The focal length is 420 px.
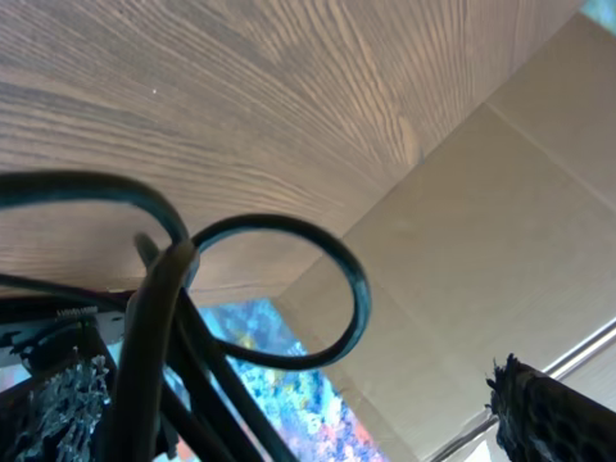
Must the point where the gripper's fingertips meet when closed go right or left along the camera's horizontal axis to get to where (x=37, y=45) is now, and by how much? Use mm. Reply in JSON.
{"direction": "left", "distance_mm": 140}

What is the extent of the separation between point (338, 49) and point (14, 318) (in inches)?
14.30

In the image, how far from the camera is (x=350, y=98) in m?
0.462

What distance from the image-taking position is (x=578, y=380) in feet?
2.264

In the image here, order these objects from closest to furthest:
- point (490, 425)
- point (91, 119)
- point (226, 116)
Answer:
point (91, 119) → point (226, 116) → point (490, 425)

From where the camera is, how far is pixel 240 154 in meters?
0.410

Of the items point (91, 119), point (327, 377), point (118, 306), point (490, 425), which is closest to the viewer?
point (91, 119)

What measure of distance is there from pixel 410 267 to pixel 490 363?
0.220 metres

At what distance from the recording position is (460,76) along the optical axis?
2.012 feet

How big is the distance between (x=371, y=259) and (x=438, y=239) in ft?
0.444

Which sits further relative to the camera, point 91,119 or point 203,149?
point 203,149

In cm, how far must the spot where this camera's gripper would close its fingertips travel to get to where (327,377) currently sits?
82.8

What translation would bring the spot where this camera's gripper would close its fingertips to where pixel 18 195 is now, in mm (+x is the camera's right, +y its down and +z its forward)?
(-194, -58, 183)

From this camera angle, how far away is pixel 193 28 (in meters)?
0.266

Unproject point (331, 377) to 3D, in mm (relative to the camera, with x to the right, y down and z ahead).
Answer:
(49, 304, 864)

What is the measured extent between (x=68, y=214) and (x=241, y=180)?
176 mm

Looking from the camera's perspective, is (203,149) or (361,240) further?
(361,240)

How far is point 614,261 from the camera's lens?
0.680m

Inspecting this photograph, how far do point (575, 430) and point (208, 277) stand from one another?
1.810ft

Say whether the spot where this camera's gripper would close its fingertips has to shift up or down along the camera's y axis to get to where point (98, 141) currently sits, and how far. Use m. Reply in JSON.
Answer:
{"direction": "up", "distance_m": 0.096}

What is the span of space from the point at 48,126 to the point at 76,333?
0.213 metres

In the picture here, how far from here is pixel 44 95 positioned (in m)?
0.237

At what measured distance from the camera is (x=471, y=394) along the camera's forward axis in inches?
29.67

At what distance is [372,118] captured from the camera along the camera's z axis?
1.755 ft

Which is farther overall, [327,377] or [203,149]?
[327,377]

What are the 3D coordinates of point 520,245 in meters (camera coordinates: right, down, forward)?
(0.373, 0.026, 0.735)

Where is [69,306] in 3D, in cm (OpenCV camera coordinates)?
(-22.6, 7.1, 39.1)
